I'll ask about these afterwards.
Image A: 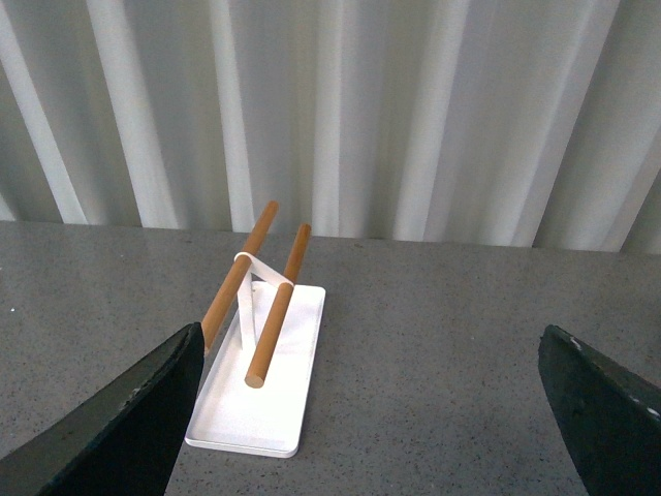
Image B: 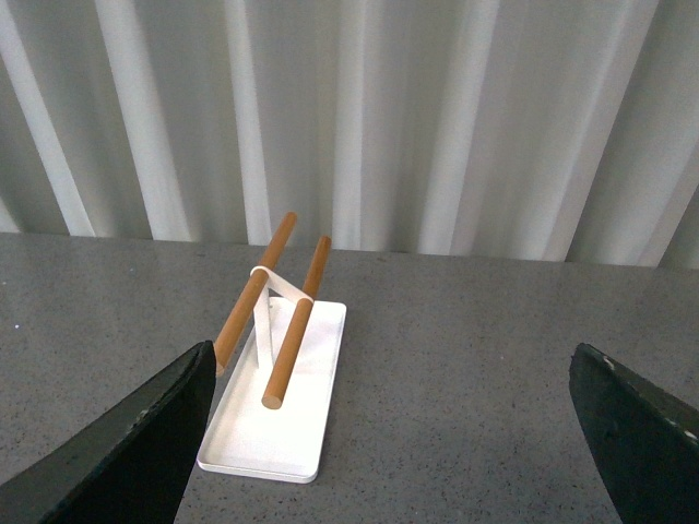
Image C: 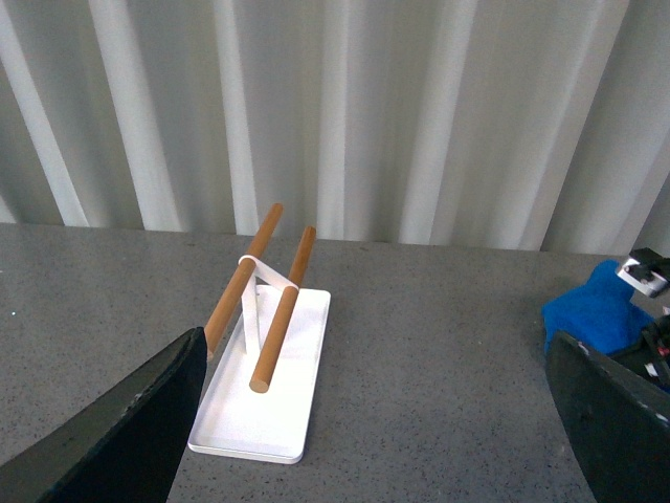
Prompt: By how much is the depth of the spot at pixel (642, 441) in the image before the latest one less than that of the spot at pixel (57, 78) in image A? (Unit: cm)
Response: 51.6 centimetres

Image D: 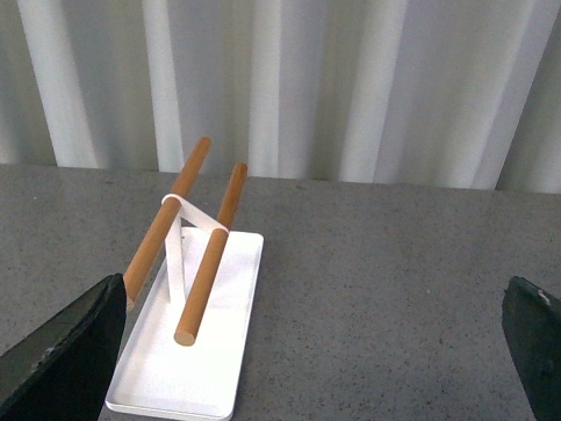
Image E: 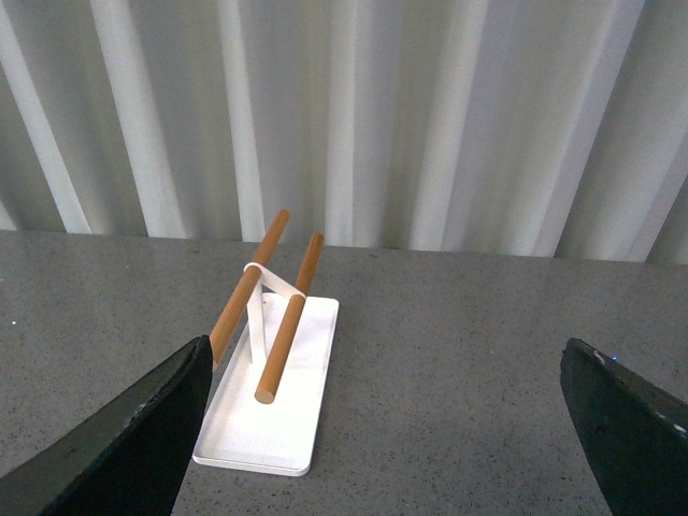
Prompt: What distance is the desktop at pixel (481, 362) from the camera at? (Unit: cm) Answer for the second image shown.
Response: 50.5 centimetres

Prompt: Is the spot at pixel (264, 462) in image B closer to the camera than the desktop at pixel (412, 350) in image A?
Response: yep

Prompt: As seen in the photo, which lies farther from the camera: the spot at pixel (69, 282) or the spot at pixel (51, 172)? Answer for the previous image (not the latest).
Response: the spot at pixel (51, 172)

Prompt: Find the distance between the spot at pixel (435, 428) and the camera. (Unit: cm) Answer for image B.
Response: 42.2 centimetres

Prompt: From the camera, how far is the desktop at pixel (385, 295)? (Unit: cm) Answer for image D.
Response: 51.2 centimetres

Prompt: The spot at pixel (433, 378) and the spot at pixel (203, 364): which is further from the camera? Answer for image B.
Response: the spot at pixel (433, 378)

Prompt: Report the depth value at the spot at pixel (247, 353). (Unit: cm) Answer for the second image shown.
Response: 49.7 centimetres

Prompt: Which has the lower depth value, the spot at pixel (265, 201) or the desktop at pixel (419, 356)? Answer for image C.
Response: the desktop at pixel (419, 356)

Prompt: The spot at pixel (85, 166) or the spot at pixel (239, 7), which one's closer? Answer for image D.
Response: the spot at pixel (239, 7)

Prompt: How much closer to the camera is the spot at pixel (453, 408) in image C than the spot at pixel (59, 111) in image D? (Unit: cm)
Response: 22.7 centimetres

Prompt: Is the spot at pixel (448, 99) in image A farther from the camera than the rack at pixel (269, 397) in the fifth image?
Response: yep

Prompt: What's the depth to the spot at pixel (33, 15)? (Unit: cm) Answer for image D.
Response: 56.9 centimetres

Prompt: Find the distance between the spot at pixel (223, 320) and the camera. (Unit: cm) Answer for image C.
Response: 31.4 centimetres

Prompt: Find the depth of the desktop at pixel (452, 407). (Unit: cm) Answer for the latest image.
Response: 43.7 centimetres

